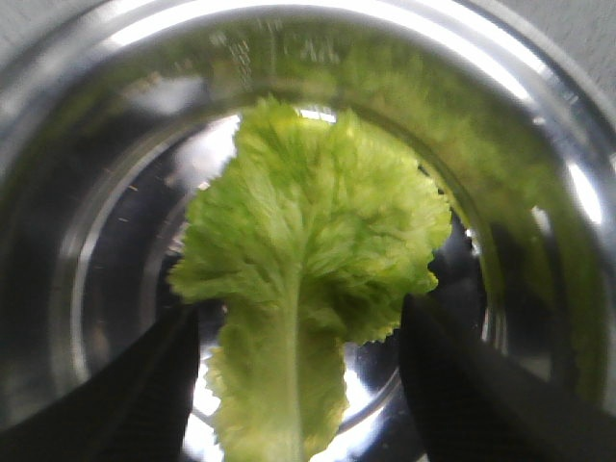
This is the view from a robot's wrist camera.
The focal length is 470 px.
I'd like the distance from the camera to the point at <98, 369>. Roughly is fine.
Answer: Approximately 0.21 m
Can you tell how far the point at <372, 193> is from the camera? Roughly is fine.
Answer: Approximately 0.14 m
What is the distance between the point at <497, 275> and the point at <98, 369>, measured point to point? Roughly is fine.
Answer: Approximately 0.18 m
